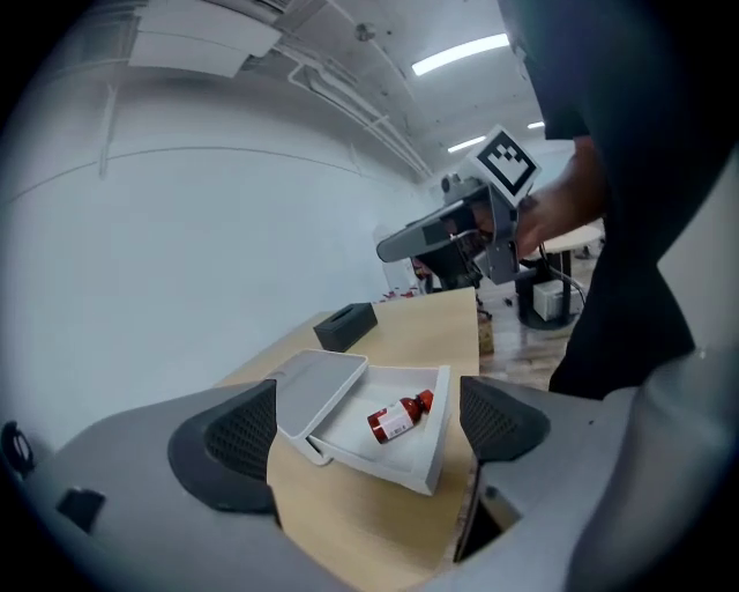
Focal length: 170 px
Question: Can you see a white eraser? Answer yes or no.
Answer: No.

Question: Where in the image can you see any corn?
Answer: I can't tell, because I don't see any corn.

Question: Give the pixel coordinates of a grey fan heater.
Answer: I don't see any grey fan heater in this image.

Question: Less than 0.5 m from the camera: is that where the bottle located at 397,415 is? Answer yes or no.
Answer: Yes.

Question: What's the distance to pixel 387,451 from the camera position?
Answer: 0.19 m.

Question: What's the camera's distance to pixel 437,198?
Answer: 4.31 m.

